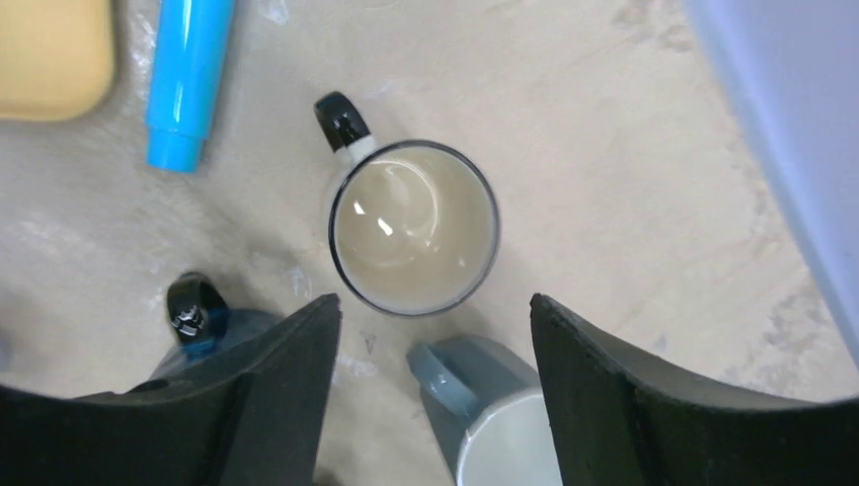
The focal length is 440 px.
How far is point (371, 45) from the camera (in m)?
0.277
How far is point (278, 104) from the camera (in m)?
0.267
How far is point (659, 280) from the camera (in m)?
0.392
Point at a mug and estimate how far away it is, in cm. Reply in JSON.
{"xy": [412, 215], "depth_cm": 30.7}
